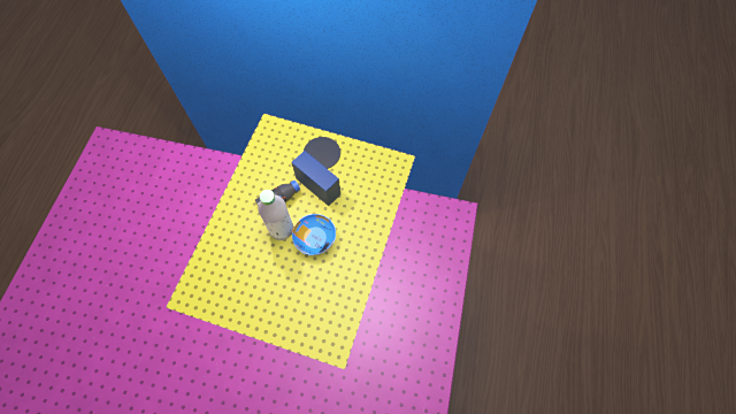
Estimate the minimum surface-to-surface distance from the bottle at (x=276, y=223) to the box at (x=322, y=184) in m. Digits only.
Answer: 0.091
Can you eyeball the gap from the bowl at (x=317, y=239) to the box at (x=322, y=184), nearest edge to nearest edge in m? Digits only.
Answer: 0.037
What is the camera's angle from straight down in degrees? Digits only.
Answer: 24
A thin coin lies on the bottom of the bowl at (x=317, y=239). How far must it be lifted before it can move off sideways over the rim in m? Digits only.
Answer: 0.025
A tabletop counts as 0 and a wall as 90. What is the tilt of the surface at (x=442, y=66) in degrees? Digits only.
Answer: 90
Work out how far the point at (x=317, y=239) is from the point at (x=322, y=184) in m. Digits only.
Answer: 0.139
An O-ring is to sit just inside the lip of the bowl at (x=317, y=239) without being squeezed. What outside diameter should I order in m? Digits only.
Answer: 0.102
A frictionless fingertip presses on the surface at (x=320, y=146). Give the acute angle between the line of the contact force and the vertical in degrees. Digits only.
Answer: 0
